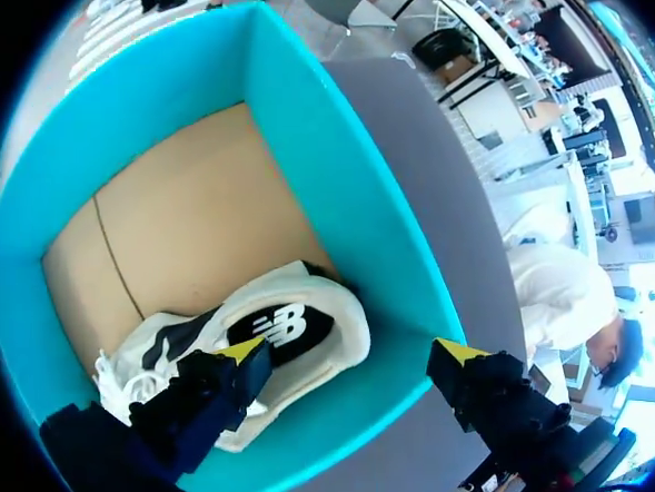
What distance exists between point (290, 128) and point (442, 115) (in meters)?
0.319

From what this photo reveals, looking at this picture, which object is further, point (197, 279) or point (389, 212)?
point (197, 279)

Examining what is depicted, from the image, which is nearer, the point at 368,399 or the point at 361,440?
the point at 361,440

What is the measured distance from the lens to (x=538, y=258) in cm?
50.2

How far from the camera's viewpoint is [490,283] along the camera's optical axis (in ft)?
1.100

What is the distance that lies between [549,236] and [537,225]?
64 millimetres

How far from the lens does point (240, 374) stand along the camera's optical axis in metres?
0.079

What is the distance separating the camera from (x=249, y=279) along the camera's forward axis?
0.217 m

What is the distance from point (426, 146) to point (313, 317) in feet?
0.965

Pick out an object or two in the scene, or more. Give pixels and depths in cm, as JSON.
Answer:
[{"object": "box", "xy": [315, 128], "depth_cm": 13.9}]

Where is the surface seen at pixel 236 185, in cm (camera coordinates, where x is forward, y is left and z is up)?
(21.7, 9.2, 6.1)

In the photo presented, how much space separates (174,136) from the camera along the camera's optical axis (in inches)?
7.66

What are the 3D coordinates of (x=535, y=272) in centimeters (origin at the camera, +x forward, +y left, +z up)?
(49.7, -62.3, -7.2)

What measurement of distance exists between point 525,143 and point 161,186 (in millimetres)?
2919

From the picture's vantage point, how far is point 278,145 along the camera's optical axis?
205 mm

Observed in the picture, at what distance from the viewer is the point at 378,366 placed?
0.157 meters

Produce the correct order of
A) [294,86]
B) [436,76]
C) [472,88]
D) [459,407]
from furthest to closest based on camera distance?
[436,76], [472,88], [294,86], [459,407]

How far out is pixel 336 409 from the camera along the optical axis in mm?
135
